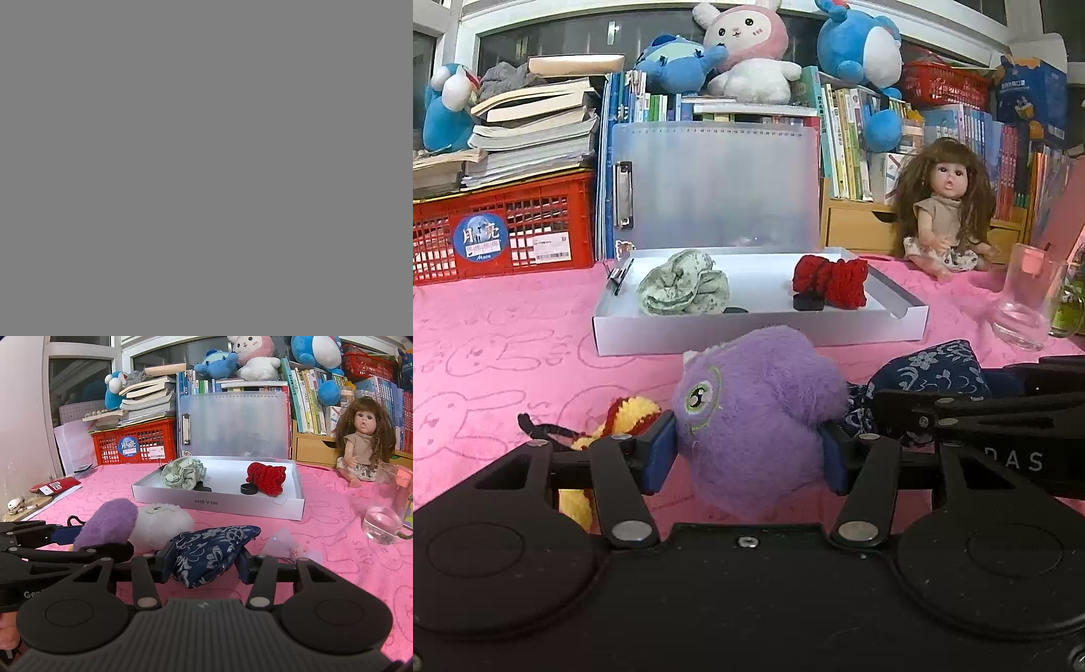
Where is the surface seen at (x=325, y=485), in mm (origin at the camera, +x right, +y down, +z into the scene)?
(266, -34, 363)

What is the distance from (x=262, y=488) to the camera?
33.4 cm

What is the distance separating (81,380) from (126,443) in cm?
39.7

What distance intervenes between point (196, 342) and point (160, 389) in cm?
39.2

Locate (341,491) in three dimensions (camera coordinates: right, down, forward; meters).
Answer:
(0.291, -0.021, 0.333)

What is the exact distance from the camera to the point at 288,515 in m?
0.26

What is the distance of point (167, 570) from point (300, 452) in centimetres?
53.8

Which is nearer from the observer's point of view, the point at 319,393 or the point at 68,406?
the point at 319,393

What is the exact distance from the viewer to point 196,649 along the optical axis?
0.04m

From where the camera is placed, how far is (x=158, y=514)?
8.85 inches

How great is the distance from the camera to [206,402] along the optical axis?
523mm

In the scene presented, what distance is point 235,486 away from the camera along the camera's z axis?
1.252 feet

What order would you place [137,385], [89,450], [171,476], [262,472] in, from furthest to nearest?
1. [89,450]
2. [137,385]
3. [171,476]
4. [262,472]

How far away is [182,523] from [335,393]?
1.825ft

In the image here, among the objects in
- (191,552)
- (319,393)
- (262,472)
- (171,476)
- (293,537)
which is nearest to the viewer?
(191,552)

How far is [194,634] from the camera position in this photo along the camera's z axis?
0.04 metres

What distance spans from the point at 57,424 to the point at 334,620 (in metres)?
0.84

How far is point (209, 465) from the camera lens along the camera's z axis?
0.51 m

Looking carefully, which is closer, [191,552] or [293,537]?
[191,552]

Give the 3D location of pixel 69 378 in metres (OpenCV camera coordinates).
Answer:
(-0.553, -0.501, 0.517)

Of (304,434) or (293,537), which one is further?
(304,434)

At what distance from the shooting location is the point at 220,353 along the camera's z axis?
52.9cm

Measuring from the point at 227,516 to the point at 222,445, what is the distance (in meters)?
0.33
